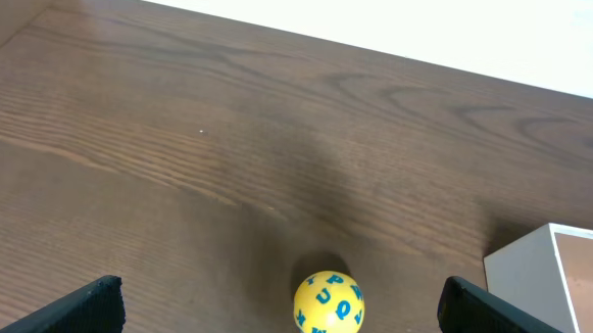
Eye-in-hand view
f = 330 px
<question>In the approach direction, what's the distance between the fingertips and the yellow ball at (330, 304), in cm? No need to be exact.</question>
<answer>13 cm</answer>
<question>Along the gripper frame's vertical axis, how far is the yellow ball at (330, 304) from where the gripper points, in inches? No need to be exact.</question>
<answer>down: 6 in</answer>
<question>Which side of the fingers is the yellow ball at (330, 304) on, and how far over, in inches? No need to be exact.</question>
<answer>right: 2 in</answer>
